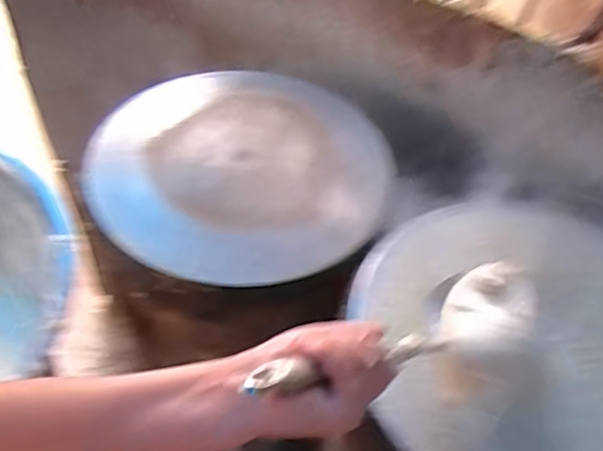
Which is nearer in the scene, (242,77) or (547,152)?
(547,152)

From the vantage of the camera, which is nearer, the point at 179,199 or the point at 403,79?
the point at 179,199

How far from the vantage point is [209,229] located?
67.4 cm

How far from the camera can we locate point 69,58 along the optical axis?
3.590 ft

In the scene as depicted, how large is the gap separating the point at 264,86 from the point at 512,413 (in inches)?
21.99

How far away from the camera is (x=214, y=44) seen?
1.080m

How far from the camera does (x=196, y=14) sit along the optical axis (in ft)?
3.445

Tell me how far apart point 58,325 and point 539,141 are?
2.208 ft

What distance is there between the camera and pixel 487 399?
1.570 feet

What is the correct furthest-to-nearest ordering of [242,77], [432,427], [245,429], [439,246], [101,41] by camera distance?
[101,41]
[242,77]
[439,246]
[432,427]
[245,429]

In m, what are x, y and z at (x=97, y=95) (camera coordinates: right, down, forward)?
(-0.408, -0.261, 1.151)

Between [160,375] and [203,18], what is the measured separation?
32.92 inches

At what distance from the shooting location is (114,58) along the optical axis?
3.627ft

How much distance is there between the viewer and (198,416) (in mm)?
346

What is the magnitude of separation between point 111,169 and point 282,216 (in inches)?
9.06

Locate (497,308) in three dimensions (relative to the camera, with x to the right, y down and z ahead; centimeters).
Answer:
(17.4, 7.4, 51.2)

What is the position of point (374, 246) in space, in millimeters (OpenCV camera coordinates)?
(85, 24, 670)

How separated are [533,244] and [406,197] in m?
0.156

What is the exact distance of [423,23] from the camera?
820mm

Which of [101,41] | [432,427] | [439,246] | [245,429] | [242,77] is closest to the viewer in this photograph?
[245,429]

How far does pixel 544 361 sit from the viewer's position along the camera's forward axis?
1.856ft

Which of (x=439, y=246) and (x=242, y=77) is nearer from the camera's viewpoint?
(x=439, y=246)

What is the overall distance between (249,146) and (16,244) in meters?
0.446
